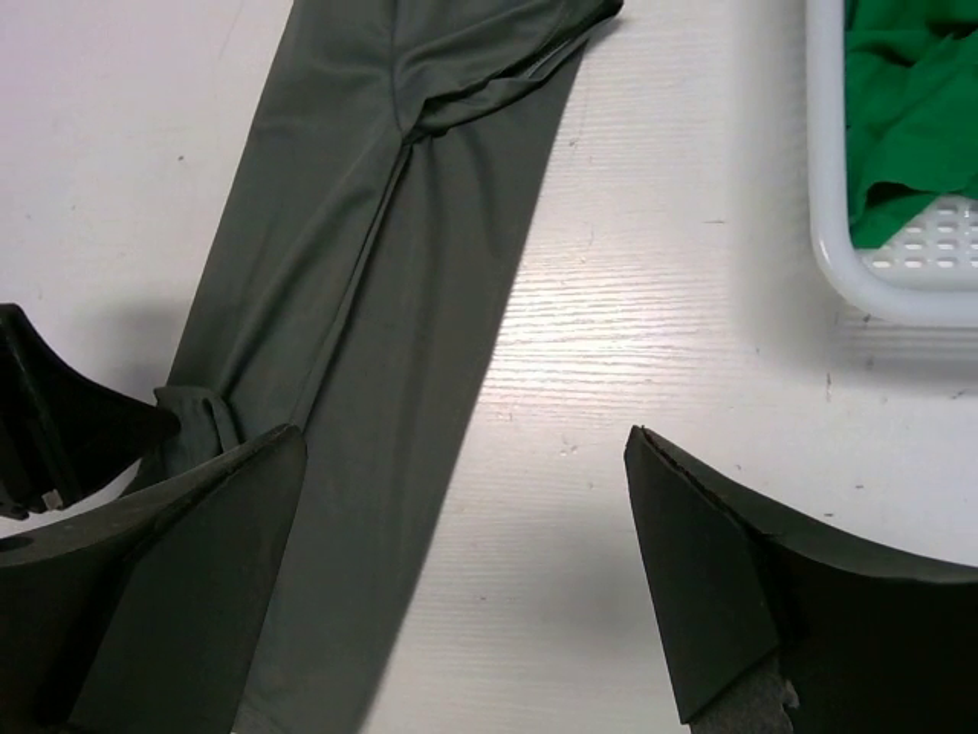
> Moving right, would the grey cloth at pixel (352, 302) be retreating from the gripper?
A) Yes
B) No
B)
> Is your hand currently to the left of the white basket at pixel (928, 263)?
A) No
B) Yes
B)
